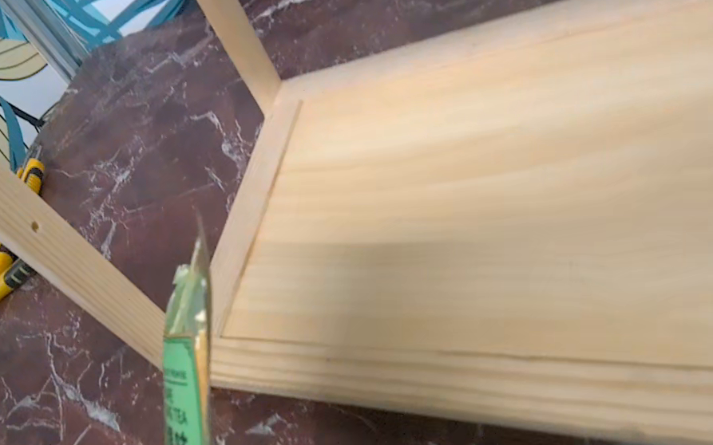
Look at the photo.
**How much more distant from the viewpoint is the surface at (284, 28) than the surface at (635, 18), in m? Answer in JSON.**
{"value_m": 0.164}

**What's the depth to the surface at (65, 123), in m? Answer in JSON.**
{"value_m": 0.509}

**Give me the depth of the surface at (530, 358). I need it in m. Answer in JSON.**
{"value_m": 0.191}

